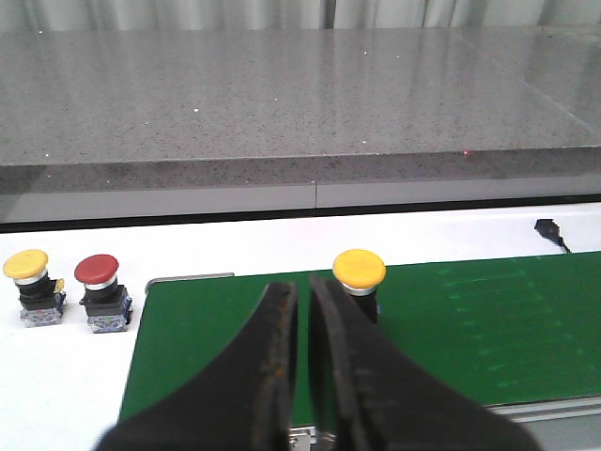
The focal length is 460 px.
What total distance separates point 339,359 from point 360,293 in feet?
0.792

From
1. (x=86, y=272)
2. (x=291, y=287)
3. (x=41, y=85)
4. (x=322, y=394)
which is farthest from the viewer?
(x=41, y=85)

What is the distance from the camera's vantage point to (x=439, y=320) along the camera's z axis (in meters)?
0.386

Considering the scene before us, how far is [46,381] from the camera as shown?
1.365ft

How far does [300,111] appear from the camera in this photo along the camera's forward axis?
687mm

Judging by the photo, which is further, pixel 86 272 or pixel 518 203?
pixel 518 203

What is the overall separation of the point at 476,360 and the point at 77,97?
67.1cm

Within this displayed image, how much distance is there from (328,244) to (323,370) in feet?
1.607

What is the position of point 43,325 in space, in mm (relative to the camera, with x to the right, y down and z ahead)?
(-260, 122, 469)

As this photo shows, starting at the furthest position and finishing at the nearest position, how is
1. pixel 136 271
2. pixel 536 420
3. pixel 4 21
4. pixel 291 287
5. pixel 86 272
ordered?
pixel 4 21
pixel 136 271
pixel 86 272
pixel 536 420
pixel 291 287

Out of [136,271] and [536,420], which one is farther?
[136,271]

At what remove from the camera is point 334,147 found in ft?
1.937

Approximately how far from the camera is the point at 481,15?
1144 mm

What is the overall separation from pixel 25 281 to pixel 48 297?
3.0 centimetres

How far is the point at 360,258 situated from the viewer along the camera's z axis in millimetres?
319

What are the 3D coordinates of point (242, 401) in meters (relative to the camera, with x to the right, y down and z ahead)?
(-0.008, 0.027, 0.064)

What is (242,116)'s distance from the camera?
0.669 m

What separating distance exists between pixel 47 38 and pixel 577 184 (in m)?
1.060

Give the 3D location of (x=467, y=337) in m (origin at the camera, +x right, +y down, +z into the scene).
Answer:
(0.133, 0.106, 0.371)

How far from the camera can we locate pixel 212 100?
720 mm

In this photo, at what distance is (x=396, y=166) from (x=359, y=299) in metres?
0.303

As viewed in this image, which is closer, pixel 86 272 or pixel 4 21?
pixel 86 272

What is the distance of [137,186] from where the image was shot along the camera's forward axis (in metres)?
0.578
